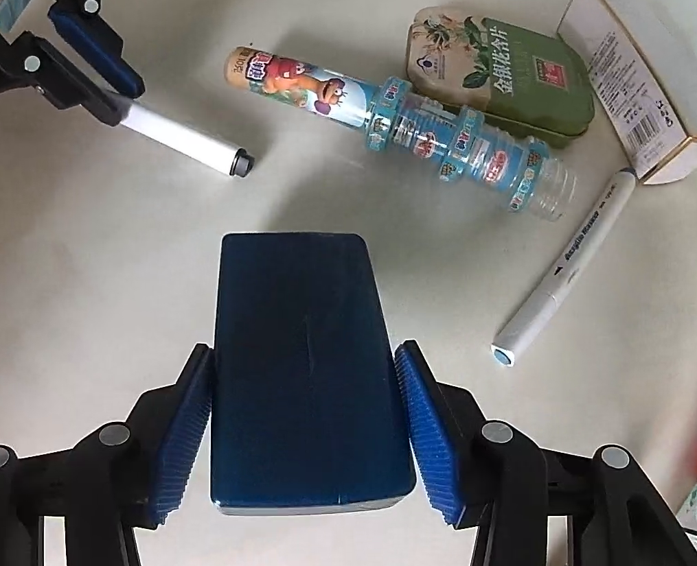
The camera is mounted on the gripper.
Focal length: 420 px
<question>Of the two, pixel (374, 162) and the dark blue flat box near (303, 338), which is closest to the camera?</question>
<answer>Looks like the dark blue flat box near (303, 338).</answer>
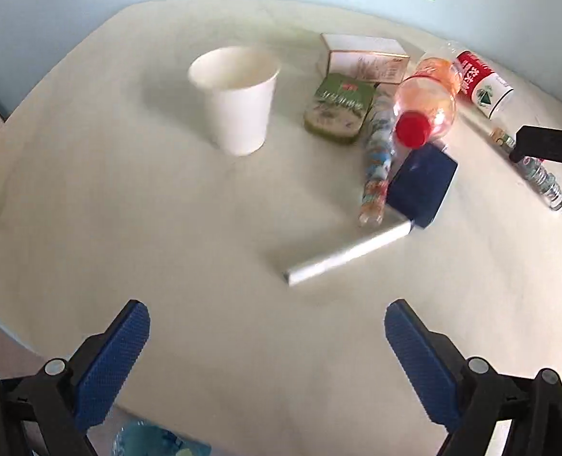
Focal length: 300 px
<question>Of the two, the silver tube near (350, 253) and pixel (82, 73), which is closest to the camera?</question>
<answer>Looks like the silver tube near (350, 253).</answer>
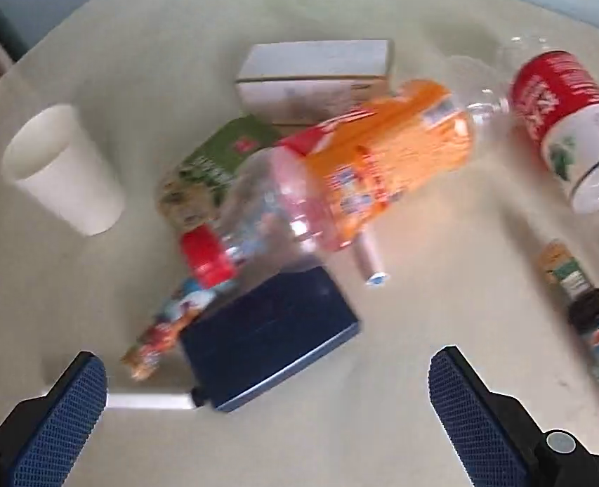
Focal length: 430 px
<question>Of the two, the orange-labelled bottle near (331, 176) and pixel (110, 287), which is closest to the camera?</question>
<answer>Looks like the orange-labelled bottle near (331, 176).</answer>
